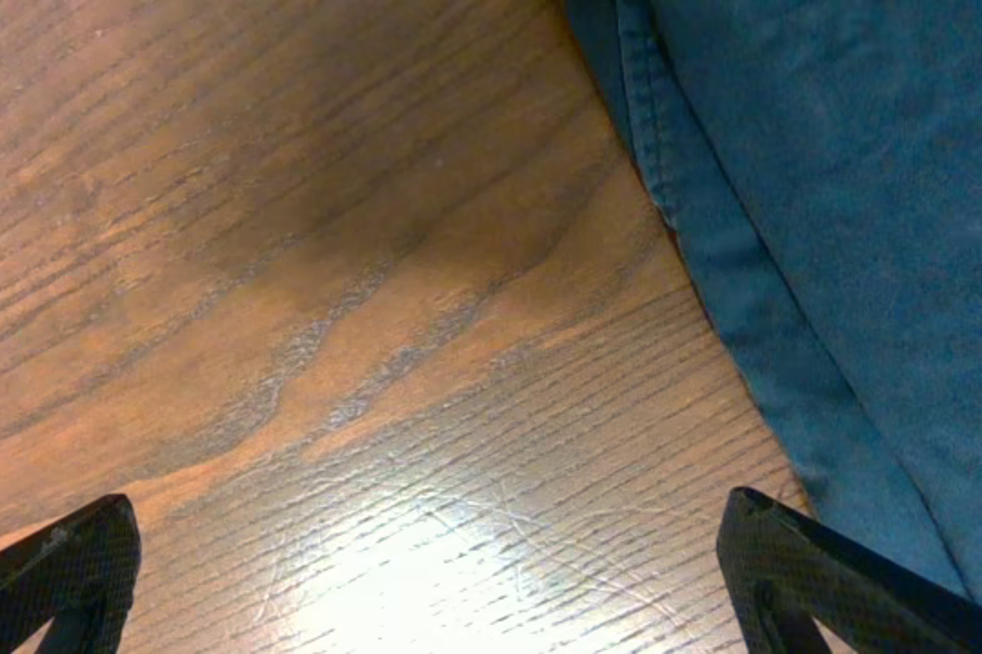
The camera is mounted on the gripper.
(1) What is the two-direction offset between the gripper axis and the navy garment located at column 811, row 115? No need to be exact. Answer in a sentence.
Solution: The in-plane displacement from the gripper axis to the navy garment located at column 811, row 115 amounts to 0.10 meters right and 0.06 meters up.
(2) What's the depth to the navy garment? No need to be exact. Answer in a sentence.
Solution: From where the picture was taken, the navy garment is about 0.15 meters away.
